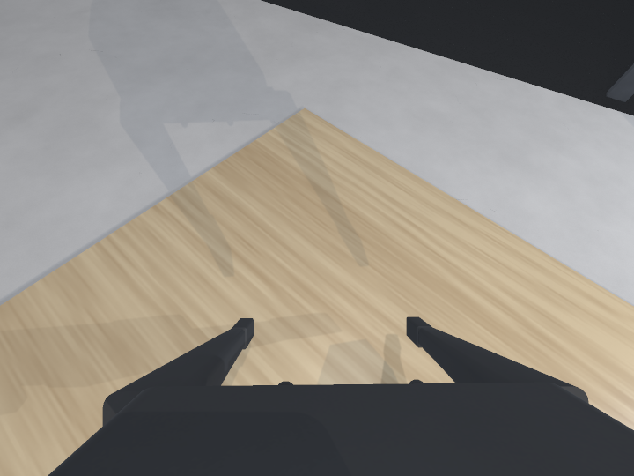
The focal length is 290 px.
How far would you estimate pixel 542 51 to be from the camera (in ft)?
6.31

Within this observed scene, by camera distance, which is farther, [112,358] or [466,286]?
[466,286]

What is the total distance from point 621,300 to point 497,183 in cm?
12.4

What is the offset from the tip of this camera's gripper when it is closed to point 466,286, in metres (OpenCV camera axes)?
(0.100, -0.016, 0.045)

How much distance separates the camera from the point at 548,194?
0.874 ft

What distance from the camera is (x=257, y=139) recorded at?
0.915ft

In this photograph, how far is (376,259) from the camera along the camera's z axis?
218 mm

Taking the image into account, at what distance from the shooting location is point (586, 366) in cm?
18.6

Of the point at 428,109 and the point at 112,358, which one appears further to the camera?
the point at 428,109

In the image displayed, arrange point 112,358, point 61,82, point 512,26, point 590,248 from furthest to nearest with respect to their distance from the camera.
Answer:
point 512,26
point 61,82
point 590,248
point 112,358

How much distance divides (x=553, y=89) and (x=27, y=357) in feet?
7.73

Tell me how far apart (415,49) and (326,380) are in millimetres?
419

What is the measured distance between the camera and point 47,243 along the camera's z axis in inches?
8.41

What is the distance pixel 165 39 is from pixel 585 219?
50.0 centimetres

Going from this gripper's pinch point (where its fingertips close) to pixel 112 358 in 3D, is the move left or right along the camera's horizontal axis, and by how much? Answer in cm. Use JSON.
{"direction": "left", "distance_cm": 12.9}

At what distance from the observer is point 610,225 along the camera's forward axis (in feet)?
0.82

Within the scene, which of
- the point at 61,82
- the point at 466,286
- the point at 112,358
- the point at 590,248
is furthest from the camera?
the point at 61,82

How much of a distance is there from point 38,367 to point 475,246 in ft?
0.98

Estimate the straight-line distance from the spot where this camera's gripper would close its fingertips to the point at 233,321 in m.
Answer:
0.07

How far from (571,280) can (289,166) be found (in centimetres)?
24.0

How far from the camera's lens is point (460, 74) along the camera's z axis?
0.36 m

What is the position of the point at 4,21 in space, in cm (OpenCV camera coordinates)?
(-39.7, -27.5, 37.2)

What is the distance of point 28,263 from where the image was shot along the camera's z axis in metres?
0.20

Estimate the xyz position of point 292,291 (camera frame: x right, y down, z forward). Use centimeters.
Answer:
(-1.7, 3.7, 20.2)

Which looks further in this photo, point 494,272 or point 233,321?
point 494,272

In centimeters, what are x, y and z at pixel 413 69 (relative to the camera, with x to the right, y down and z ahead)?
(12.1, -21.1, 36.5)
